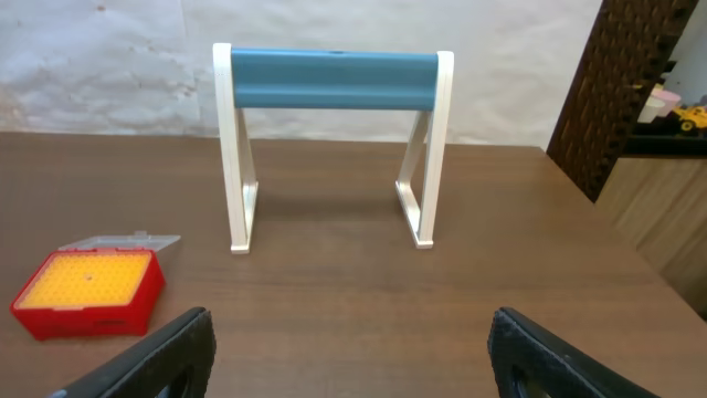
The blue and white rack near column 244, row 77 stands 10.5 inches high.
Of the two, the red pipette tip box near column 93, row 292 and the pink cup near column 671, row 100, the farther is the pink cup.
